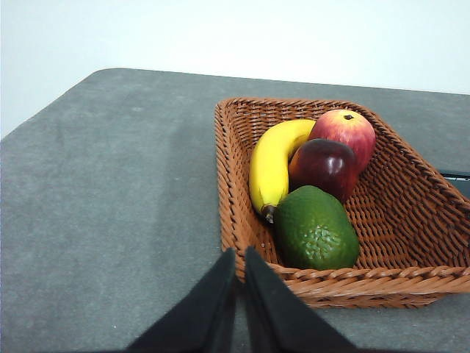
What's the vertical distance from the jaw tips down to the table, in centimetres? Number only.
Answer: 11.8
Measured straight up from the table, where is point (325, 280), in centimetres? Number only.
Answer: 5.7
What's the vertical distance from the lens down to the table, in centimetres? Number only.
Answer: 20.9
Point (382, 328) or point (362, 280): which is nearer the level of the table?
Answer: point (382, 328)
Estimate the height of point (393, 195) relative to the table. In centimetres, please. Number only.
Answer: 2.9
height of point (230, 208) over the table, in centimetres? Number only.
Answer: 6.3
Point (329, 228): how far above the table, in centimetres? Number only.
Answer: 5.5
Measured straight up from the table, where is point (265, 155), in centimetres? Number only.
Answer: 5.1
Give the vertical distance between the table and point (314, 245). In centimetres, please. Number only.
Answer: 4.7
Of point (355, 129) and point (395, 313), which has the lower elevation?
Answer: point (395, 313)
